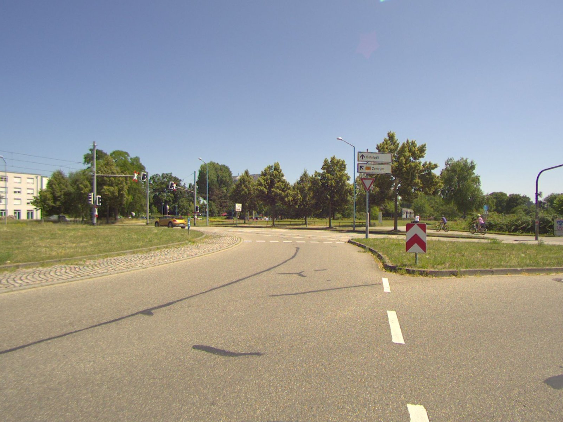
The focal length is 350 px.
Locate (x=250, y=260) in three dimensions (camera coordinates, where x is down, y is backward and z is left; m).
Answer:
(1.45, -10.54, 0.95)

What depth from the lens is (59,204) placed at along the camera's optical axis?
64.1 metres

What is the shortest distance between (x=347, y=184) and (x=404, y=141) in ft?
29.9

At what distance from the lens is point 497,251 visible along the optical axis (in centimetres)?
1215

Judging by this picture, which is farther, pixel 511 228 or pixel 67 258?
pixel 511 228

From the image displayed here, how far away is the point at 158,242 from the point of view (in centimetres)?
1369

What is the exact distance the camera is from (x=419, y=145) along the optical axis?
117 ft

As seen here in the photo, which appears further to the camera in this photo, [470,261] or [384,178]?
[384,178]

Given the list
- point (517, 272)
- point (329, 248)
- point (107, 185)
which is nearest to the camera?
point (517, 272)

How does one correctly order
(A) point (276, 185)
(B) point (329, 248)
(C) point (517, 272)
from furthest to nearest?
(A) point (276, 185) > (B) point (329, 248) > (C) point (517, 272)

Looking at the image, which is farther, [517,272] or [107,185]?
[107,185]

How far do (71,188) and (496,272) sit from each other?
75.4 meters

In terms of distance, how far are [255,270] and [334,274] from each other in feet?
6.46

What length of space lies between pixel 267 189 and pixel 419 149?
2255cm

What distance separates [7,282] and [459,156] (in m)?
65.5

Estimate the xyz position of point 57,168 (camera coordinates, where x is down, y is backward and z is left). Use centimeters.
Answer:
(-780, -6539, 4269)

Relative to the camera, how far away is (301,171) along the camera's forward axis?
58.9 m

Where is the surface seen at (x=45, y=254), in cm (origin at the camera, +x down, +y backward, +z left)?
(114, -938, 646)

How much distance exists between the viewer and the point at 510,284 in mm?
7641

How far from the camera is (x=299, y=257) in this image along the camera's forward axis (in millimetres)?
11470

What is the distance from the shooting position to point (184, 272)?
843 cm

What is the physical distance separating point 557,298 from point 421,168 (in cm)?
3190

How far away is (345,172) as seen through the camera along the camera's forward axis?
46.8 m
